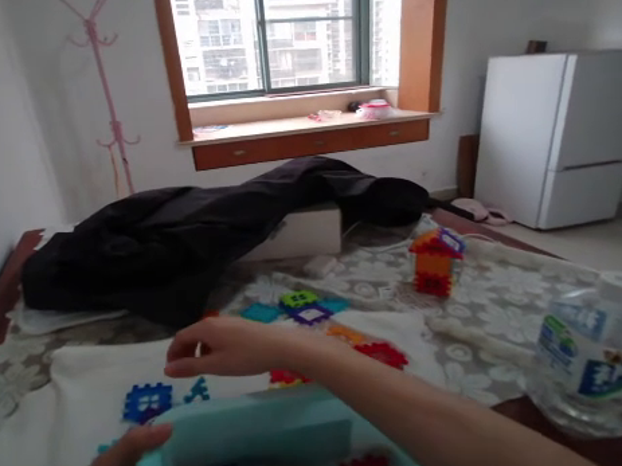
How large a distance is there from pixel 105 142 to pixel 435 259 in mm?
1560

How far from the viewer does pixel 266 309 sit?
0.719 metres

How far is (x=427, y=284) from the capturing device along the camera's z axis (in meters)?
0.762

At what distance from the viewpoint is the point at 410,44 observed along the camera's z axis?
2.509m

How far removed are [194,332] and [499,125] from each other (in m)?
2.619

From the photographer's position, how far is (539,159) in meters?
2.503

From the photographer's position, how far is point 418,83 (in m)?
2.656

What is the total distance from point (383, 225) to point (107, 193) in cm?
143.3

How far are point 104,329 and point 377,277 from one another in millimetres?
464

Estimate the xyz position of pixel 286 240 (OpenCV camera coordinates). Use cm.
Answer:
(-4.7, 1.7, 79.4)

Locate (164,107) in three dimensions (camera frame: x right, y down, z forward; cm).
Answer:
(-68.7, -77.9, 183.3)

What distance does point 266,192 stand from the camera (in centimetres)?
79.9

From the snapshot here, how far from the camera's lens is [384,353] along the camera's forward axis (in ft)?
2.054

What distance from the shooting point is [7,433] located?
49.0 cm

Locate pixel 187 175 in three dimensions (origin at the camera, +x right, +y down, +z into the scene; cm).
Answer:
(-66.4, -40.2, 221.3)

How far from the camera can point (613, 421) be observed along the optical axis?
54.9 cm

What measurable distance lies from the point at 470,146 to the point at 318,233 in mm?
2445
